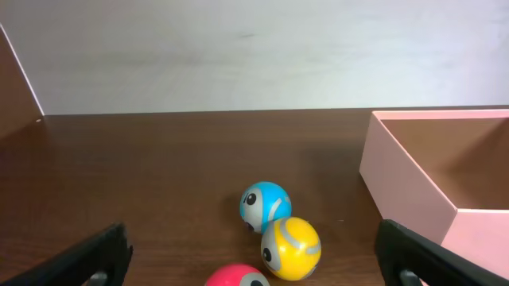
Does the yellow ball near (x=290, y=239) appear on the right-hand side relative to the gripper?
yes
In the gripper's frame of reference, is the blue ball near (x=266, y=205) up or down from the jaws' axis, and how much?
down 11 centimeters
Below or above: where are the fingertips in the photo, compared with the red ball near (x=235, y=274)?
above
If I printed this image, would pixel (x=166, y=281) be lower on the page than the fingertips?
yes
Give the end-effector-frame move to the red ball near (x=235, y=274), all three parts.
left 1 centimeter / down 11 centimeters / forward 7 centimeters
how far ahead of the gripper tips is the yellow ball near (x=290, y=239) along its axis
10 centimeters
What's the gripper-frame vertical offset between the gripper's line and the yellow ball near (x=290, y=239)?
down 11 centimeters
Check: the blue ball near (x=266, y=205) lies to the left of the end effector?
no
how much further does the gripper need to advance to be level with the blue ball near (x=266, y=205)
15 centimeters
